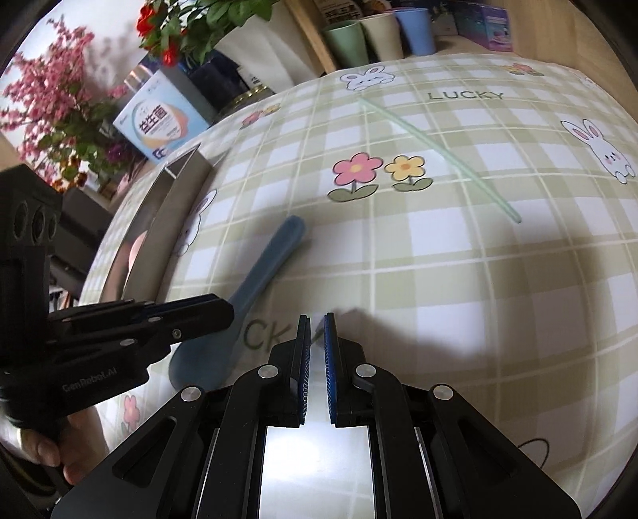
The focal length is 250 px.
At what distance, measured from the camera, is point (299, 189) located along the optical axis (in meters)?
0.198

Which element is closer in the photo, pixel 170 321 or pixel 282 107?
pixel 170 321

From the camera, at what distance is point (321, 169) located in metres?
0.200

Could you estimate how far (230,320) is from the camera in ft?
0.452

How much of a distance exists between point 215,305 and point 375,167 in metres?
0.148

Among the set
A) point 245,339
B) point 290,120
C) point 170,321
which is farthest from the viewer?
point 290,120

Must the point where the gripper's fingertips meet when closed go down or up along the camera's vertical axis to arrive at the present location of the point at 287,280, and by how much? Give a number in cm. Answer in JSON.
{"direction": "up", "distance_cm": 2.7}

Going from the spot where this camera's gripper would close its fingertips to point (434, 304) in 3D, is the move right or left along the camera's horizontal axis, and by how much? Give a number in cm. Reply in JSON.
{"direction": "right", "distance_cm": 5.9}

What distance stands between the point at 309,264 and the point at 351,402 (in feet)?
0.328

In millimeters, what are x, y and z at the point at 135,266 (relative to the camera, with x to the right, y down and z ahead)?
(-176, 1, 196)

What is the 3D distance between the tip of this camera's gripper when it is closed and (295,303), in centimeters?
2.6

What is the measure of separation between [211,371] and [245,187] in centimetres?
17.9

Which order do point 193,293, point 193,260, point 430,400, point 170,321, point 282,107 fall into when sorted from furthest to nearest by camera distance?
point 282,107
point 193,260
point 193,293
point 170,321
point 430,400

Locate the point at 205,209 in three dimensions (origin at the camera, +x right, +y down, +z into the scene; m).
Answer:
(-0.123, -0.063, 0.255)

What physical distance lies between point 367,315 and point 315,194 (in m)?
0.105

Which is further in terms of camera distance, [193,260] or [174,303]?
[193,260]

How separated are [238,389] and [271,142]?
0.897 feet

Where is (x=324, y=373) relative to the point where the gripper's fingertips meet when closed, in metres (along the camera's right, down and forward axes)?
(0.004, 0.020, -0.009)

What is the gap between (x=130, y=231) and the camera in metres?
0.263

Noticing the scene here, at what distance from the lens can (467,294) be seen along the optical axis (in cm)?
10.7

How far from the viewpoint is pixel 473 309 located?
0.102m

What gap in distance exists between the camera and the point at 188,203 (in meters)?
0.270

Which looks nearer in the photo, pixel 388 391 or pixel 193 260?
pixel 388 391

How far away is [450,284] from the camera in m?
0.114

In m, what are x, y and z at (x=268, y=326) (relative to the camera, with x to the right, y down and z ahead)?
(-0.028, 0.038, 0.148)

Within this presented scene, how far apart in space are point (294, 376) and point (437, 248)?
0.101 metres

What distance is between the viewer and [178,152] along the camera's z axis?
1.561ft
